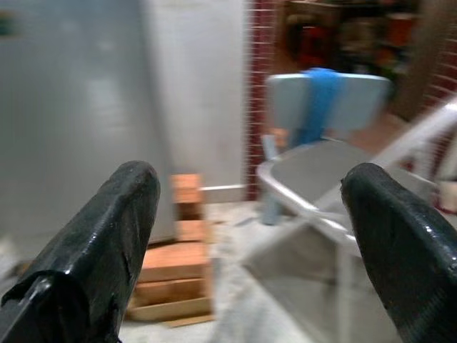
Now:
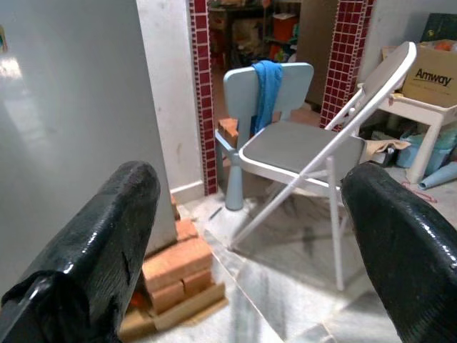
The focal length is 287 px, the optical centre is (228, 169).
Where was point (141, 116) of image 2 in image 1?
[143, 113]
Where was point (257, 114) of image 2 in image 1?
[303, 128]
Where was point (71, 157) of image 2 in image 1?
[72, 140]
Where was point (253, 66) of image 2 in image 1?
[305, 73]
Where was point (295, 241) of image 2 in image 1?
[316, 279]
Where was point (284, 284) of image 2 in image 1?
[280, 323]
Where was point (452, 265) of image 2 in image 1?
on the gripper
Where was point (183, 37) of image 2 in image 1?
[236, 34]
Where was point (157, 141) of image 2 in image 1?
[160, 140]
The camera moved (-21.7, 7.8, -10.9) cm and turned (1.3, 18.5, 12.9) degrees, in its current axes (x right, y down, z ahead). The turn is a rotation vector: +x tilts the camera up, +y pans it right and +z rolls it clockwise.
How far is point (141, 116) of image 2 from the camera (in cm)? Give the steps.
Match in image 1: (143, 113)
Lens distortion: small
Without the rotation = (143, 113) rotated by (-1.3, -18.5, -12.9) degrees = (16, 146)
Shift in x = 16 - 141 = -125 px
Pixels from centre = 16 - 228 = -212 px
Depth = (focal length × move right - pixels from centre × move ahead) / shift = (287 × (-21.7) - (-212) × (-10.9)) / (-125) = (-6227.9 - 2310.8) / (-125) = -8538.7 / (-125) = 68.3 cm
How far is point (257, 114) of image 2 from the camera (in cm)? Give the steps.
Match in image 1: (303, 128)
Lens distortion: small
Without the rotation = (303, 128) rotated by (-1.3, -18.5, -12.9) degrees = (199, 131)
Shift in x = 199 - 257 = -58 px
Pixels from centre = 199 - 228 = -29 px
Depth = (focal length × move right - pixels from centre × move ahead) / shift = (287 × (-21.7) - (-29) × (-10.9)) / (-58) = (-6227.9 - 316.1) / (-58) = -6544 / (-58) = 112.8 cm
